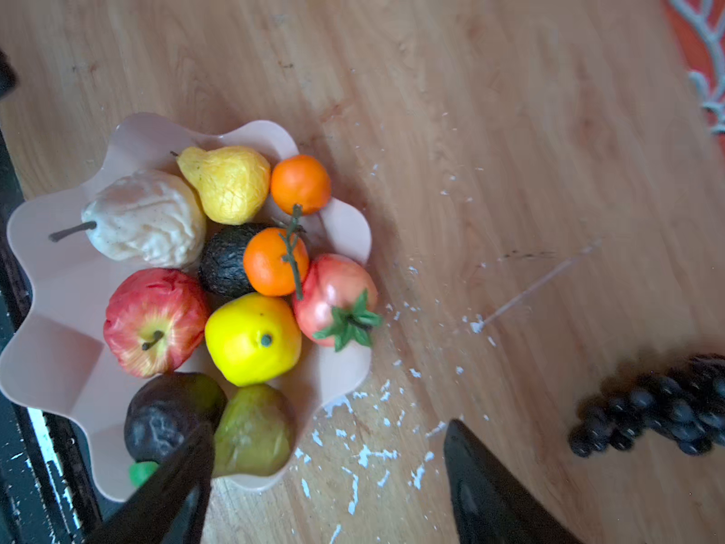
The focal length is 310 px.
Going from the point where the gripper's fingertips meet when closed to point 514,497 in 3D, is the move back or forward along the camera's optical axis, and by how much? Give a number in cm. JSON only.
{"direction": "back", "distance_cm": 2.5}

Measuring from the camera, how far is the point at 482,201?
1.081ft

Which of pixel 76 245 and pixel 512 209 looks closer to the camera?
pixel 76 245

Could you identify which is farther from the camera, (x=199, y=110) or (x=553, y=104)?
(x=553, y=104)

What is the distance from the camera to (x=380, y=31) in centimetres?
31.4

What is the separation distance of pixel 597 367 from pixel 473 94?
298 mm

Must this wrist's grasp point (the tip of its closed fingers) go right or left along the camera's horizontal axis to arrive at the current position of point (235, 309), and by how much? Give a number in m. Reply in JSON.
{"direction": "left", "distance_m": 0.072}

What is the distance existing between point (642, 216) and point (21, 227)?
1.853 feet

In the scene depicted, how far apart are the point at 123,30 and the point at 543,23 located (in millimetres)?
439

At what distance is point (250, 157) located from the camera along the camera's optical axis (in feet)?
0.640

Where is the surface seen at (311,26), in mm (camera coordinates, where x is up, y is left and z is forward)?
(233, 52, 298)

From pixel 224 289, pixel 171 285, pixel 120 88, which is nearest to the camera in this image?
pixel 171 285

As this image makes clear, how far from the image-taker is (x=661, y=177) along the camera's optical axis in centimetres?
38.0

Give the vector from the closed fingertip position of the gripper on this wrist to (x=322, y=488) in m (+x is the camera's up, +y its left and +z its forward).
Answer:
(-0.135, 0.026, 0.184)

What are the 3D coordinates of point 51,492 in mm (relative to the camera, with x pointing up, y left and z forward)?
(-172, 259, 232)

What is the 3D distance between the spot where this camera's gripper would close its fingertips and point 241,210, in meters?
0.152

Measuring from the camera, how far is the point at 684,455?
0.366 metres

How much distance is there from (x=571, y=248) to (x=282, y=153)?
313 mm

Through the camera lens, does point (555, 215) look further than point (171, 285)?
Yes

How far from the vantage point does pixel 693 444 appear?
32.0 cm

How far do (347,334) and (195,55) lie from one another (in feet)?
0.934

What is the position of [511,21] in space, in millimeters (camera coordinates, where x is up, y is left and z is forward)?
(260, -163, 349)

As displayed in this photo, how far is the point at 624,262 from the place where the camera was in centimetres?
36.3

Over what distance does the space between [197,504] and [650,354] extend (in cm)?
44.9

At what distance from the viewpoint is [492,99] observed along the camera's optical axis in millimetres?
338

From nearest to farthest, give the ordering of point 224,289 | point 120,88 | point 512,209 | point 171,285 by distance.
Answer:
point 171,285 < point 224,289 < point 120,88 < point 512,209

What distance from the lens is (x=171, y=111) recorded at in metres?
0.263
